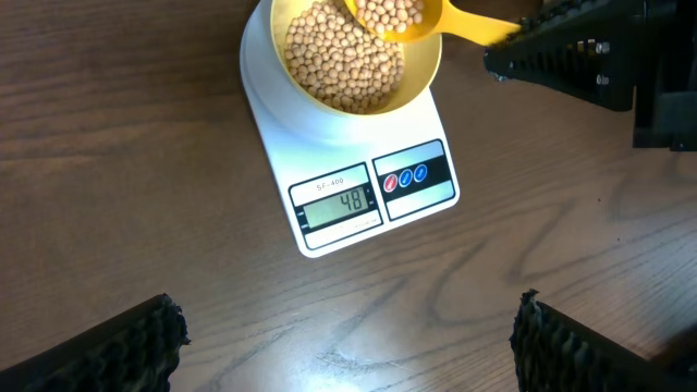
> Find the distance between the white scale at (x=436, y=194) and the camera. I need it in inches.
12.3 in
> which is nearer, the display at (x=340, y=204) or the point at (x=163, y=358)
the point at (x=163, y=358)
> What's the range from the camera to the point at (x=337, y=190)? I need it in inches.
11.4 in
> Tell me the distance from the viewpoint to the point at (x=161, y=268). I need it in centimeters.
27.3 cm
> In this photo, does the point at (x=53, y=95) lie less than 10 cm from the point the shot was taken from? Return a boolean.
false
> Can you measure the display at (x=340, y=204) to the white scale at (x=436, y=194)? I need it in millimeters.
87 mm
